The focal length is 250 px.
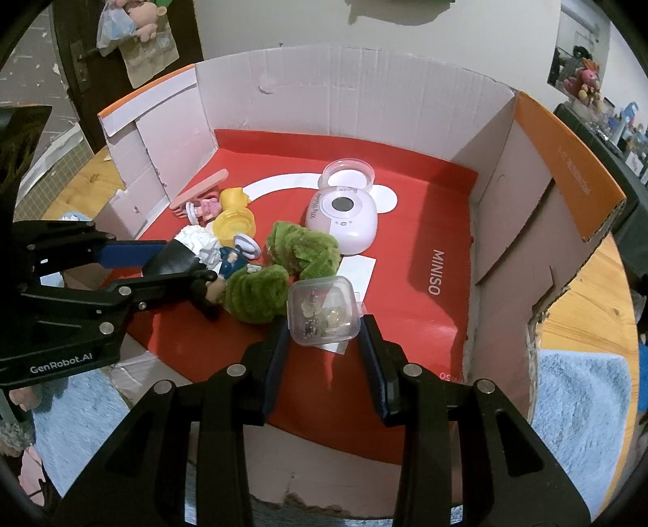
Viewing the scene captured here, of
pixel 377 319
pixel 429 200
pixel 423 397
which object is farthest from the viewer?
pixel 429 200

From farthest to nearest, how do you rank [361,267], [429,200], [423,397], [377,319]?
[429,200] > [361,267] > [377,319] > [423,397]

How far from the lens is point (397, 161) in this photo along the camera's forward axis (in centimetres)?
19.0

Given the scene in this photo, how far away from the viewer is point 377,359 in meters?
0.08

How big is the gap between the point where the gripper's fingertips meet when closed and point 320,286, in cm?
2.3

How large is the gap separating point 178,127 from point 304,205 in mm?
147

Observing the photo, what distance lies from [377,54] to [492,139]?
10.3 cm

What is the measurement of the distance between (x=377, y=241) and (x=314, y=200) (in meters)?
0.05

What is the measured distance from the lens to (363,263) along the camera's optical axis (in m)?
0.15

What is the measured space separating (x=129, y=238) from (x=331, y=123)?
20.1cm

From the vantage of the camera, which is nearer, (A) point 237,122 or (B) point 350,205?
(B) point 350,205

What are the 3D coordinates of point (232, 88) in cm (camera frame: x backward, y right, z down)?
(-18.2, -8.3, -15.7)

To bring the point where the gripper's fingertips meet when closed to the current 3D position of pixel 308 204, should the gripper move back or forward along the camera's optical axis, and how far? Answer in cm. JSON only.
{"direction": "forward", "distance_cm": 6.0}

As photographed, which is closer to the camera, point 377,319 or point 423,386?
point 423,386

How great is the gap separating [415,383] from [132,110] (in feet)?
0.80

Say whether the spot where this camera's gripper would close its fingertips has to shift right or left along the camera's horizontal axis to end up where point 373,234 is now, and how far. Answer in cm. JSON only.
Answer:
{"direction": "right", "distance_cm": 3.0}

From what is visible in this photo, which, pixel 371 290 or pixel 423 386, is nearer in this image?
pixel 423 386

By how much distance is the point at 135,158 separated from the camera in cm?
15.4

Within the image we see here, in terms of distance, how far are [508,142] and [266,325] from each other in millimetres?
203

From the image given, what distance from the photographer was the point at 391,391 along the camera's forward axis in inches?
2.71

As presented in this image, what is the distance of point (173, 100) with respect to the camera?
0.16m

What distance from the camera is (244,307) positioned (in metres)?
0.12

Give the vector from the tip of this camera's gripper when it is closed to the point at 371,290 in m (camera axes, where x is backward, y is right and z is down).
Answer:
(-0.013, 0.027, -0.018)

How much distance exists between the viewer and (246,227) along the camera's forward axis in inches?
6.39

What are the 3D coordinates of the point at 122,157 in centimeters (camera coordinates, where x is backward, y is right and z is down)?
(-14.0, -16.0, -8.1)

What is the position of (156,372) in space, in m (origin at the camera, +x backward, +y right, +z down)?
(-0.110, -0.095, 0.066)

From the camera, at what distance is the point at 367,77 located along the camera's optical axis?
0.480ft
